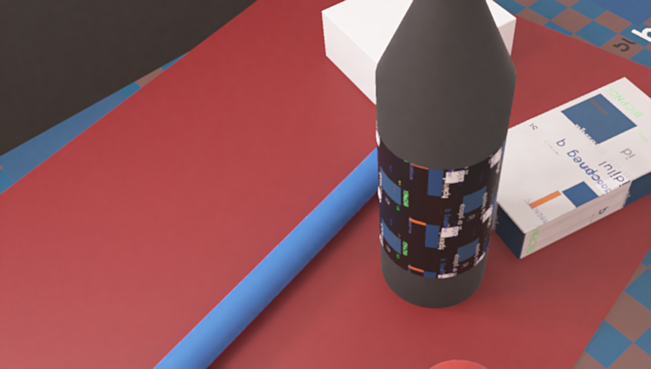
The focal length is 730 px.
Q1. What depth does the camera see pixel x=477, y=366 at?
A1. Relative to the camera, pixel x=477, y=366 sits at a depth of 43.4 cm.

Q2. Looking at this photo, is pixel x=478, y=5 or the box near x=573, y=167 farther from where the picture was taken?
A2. For pixel x=478, y=5 versus the box near x=573, y=167, the deeper object is the box near x=573, y=167.

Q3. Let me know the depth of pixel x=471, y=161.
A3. Pixel x=471, y=161 has a depth from the camera of 39.8 cm.

